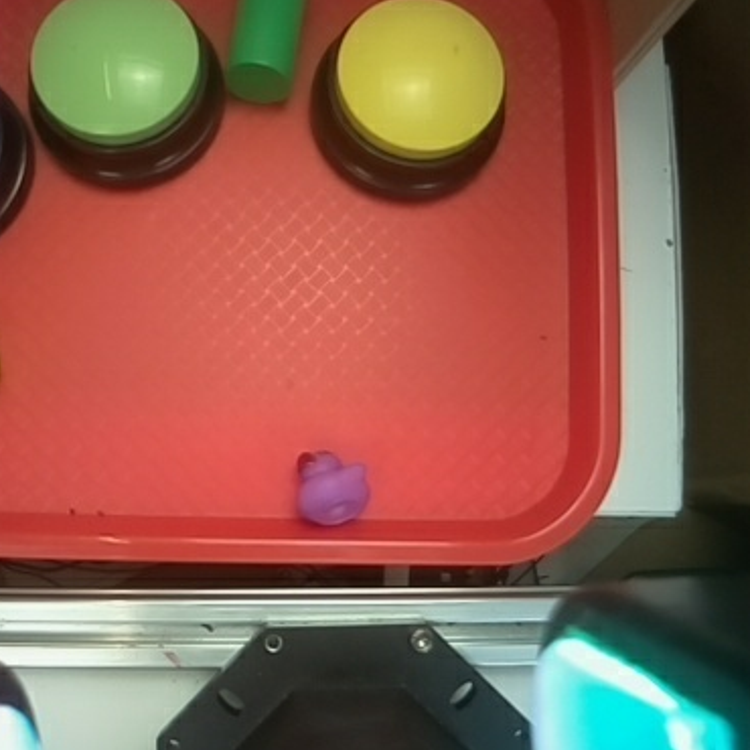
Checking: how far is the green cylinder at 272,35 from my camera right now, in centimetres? 27.1
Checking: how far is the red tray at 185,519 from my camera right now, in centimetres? 28.8
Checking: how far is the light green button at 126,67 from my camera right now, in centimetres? 25.8
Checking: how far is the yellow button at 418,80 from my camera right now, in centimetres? 26.1
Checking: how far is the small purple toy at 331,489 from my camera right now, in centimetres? 27.1
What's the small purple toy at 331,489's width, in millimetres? 30
